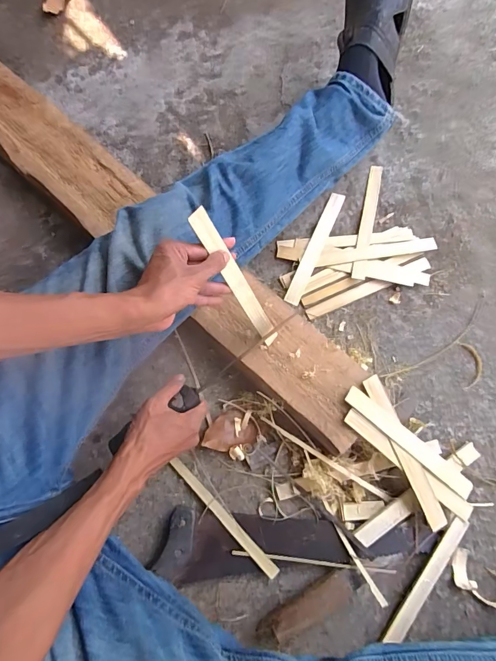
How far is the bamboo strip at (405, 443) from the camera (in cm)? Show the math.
Endpoints: (349, 391), (470, 492)
Real size ~ 22.6 cm
Size in pixels = sqrt((470 - 349)**2 + (492 - 391)**2) = 158 px
Focal length ~ 410 px
Depth = focal length * real size / size in pixels = 410 * 22.6 / 158 = 58.6 cm
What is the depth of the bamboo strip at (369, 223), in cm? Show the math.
Endpoints: (376, 165), (357, 279)
Real size ~ 20.1 cm
Size in pixels = sqrt((376 - 357)**2 + (279 - 165)**2) = 116 px
Depth = focal length * real size / size in pixels = 410 * 20.1 / 116 = 71.0 cm
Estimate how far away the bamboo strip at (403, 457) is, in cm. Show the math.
Endpoints: (368, 378), (440, 529)
Real size ~ 23.8 cm
Size in pixels = sqrt((440 - 368)**2 + (529 - 378)**2) = 167 px
Depth = focal length * real size / size in pixels = 410 * 23.8 / 167 = 58.4 cm
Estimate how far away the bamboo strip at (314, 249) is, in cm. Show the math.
Endpoints: (339, 193), (289, 303)
Real size ~ 20.6 cm
Size in pixels = sqrt((339 - 289)**2 + (303 - 193)**2) = 121 px
Depth = focal length * real size / size in pixels = 410 * 20.6 / 121 = 69.8 cm
